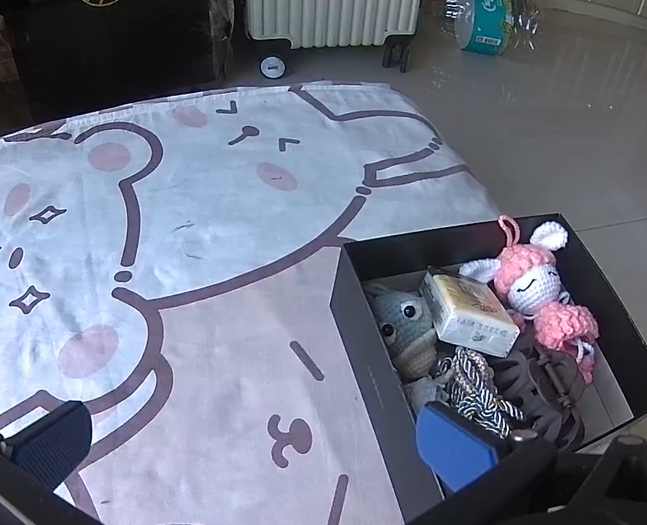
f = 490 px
Question: depth of the worktop located at <57, 232>
Reply in plain English.
Answer: That's 402 mm.

Question: Which is nearest the camera out of the surface at <215, 2> and the surface at <147, 257>? Reply in plain English.
Answer: The surface at <147, 257> is nearer.

Question: Compare the depth of the surface at <123, 329> and the surface at <570, 433>. Which is farther? Reply in plain English.
Answer: It's the surface at <123, 329>.

Question: What's the depth to the surface at <141, 470>? Reply in plain English.
Answer: Somewhere near 280 mm.

Question: What distance separates the surface at <251, 391> from the camera? Reply in plain English.
Answer: It's 326 mm away.

Question: Can you estimate how far the surface at <147, 257> is from the worktop located at <57, 232>? Reply in plain English.
Answer: I get 97 mm.

Question: what depth is the surface at <127, 414> at
Reply in plain English.
Answer: Looks like 303 mm.

